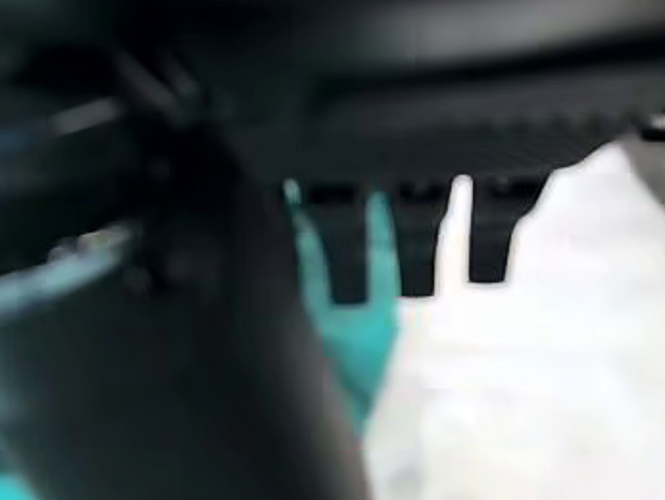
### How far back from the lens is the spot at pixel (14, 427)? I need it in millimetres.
65 mm

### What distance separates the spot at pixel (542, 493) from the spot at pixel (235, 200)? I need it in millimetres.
192 mm

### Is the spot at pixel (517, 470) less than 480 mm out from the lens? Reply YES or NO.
YES

